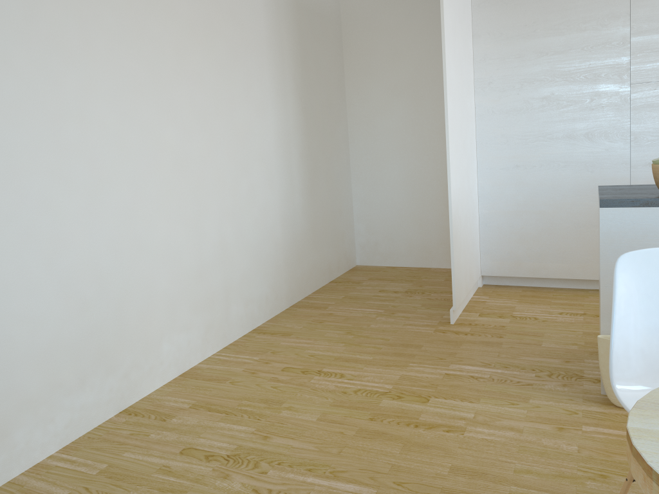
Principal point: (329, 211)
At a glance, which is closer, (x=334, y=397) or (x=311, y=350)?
(x=334, y=397)

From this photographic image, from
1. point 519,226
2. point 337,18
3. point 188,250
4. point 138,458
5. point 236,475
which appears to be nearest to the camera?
point 236,475

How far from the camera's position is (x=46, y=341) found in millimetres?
2522

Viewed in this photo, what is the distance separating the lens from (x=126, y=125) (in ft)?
9.74

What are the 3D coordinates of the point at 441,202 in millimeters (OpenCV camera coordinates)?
(1056, -83, 5389)

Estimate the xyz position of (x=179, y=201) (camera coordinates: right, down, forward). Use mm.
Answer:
(-882, -55, 3342)

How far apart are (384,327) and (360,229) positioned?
1968 millimetres

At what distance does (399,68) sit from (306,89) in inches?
41.6

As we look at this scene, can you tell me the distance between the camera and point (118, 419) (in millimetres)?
2836

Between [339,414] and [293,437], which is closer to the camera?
[293,437]

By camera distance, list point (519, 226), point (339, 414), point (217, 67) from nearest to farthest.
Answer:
point (339, 414)
point (217, 67)
point (519, 226)

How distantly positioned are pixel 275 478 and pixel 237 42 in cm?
280

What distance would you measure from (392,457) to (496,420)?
554 mm

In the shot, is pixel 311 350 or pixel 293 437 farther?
pixel 311 350

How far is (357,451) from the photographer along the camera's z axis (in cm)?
240

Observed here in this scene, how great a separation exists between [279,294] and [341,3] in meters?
2.92

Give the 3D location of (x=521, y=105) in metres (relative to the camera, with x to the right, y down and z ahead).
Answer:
(1.48, -0.82, 4.40)

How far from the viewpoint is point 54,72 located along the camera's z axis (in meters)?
2.57

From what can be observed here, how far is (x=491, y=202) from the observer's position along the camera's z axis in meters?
4.60

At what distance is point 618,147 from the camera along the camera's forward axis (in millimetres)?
4167

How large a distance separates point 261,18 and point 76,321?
256cm

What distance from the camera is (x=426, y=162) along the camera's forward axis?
5.39 metres

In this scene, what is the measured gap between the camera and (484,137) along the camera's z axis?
14.9 feet
